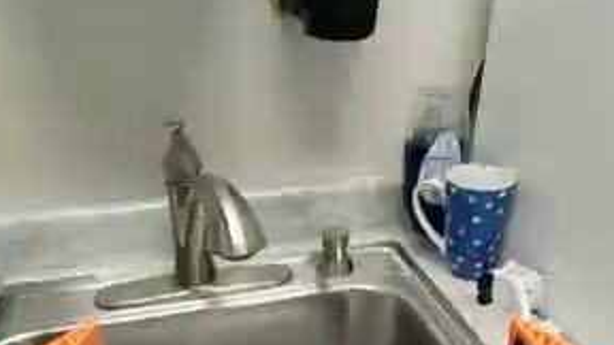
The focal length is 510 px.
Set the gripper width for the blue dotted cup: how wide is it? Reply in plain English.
Roughly 12.7 centimeters.
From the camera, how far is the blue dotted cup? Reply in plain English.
Roughly 62.8 centimeters.
